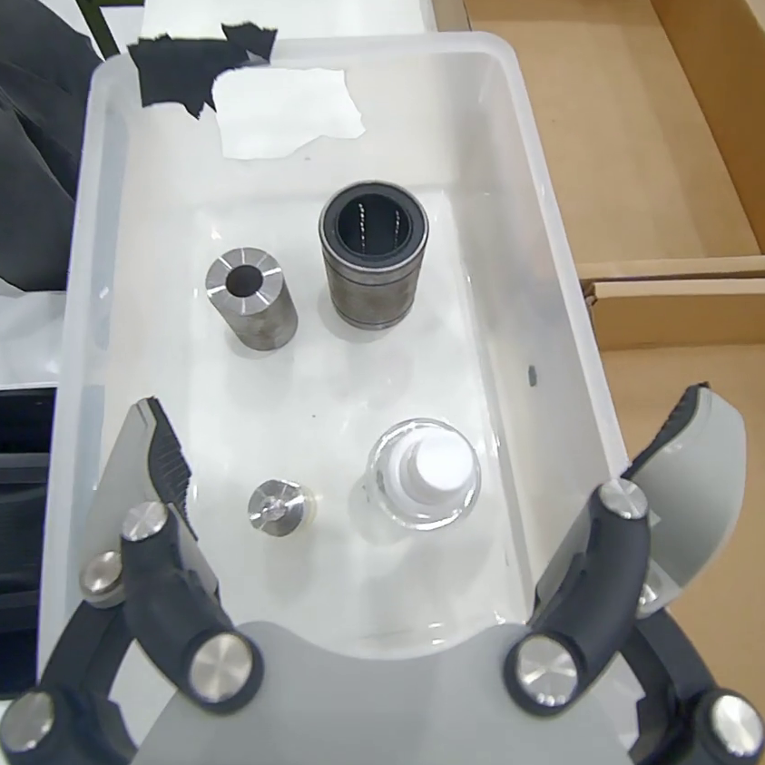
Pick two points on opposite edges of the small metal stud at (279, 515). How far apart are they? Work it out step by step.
True size: about 2.3 cm
Opposite edges: (276, 536), (286, 481)
Size in the image = sqrt((286 - 276)^2 + (536 - 481)^2) = 56 px
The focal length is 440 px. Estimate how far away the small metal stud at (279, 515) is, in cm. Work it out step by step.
Depth = focal length * true size / size in the image = 440 * 2.3 / 56 = 18.1 cm
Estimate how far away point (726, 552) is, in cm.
23.2
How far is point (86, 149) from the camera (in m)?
0.18
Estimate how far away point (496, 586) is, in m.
0.23
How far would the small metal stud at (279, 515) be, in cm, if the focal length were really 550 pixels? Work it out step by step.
Depth = focal length * true size / size in the image = 550 * 2.3 / 56 = 22.6 cm
